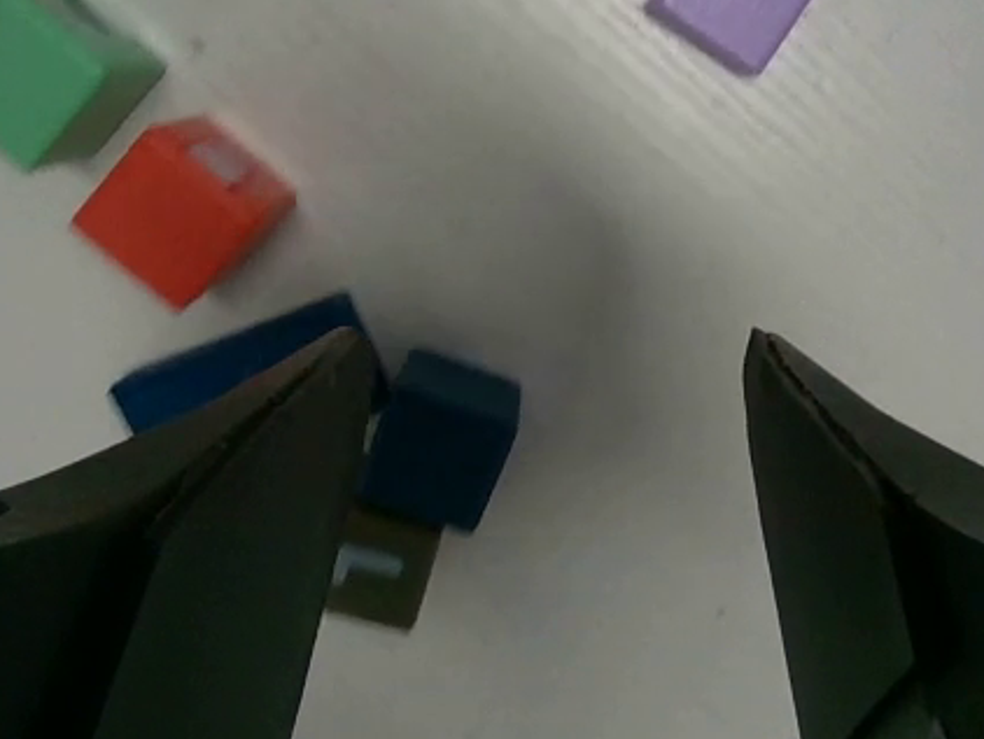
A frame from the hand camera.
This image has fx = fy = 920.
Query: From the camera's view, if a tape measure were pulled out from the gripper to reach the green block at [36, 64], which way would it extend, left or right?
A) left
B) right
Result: A
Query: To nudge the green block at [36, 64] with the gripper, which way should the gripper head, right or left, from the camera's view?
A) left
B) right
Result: A
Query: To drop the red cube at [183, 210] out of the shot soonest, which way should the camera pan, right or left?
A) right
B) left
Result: A
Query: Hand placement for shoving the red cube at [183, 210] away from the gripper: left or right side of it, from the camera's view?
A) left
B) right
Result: B
